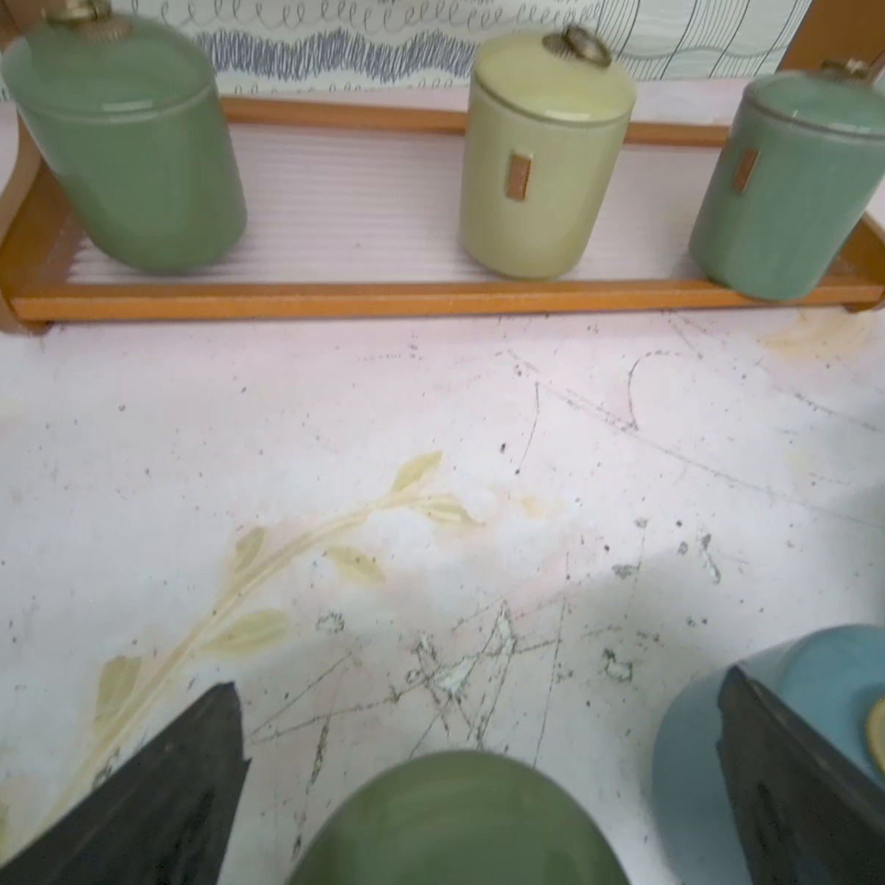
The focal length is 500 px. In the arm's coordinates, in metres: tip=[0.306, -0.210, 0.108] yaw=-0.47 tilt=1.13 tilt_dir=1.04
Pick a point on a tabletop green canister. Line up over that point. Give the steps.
Tabletop green canister: at (445, 818)
Where the gripper would land: (473, 730)
Gap right in the image ≈ -0.006 m
Gap up in the image ≈ -0.015 m
Image right, in the arm's axes = (cos(yaw), sin(yaw)) = (cos(-0.47), sin(-0.47)) = (0.892, -0.453)
Image up, in the arm's axes = (-sin(yaw), cos(yaw)) = (0.453, 0.892)
Move = gap right × image right + gap up × image up = -0.006 × (0.892, -0.453) + (-0.015) × (0.453, 0.892) = (-0.012, -0.011) m
Goal = tip + move = (0.306, -0.210) + (-0.012, -0.011) = (0.294, -0.221) m
Length of the move = √((-0.012)² + (-0.011)²) = 0.016 m
Lined up before the move (within 0.02 m)? 0.016 < 0.02, so yes
